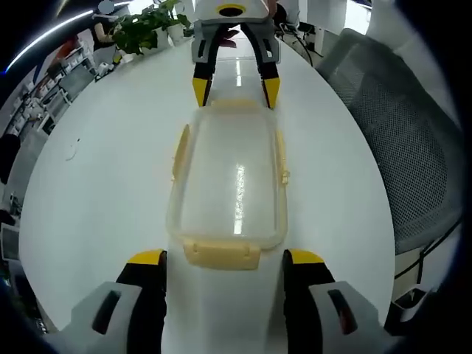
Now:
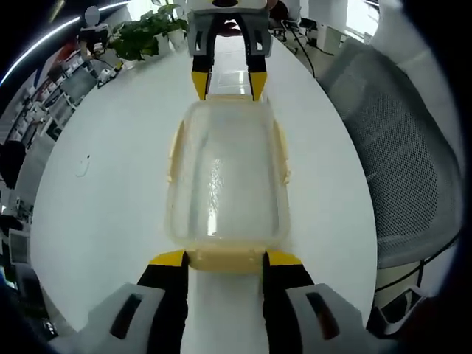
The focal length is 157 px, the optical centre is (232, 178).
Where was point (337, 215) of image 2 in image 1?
[351, 194]
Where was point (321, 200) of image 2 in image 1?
[333, 177]
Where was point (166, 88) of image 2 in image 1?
[163, 76]
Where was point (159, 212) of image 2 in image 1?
[146, 191]
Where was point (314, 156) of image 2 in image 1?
[320, 133]
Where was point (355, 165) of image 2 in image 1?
[363, 145]
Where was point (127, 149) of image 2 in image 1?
[118, 131]
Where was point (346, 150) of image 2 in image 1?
[352, 130]
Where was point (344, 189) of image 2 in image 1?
[355, 167]
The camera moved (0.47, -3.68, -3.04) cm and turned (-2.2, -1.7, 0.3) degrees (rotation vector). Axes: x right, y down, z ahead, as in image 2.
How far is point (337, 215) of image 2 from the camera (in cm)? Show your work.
In image 1: (351, 194)
Lens distortion: too large to triangulate
Depth ≈ 17.0 cm
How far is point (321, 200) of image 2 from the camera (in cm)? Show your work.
In image 1: (333, 177)
Lens distortion: too large to triangulate
Depth ≈ 18.2 cm
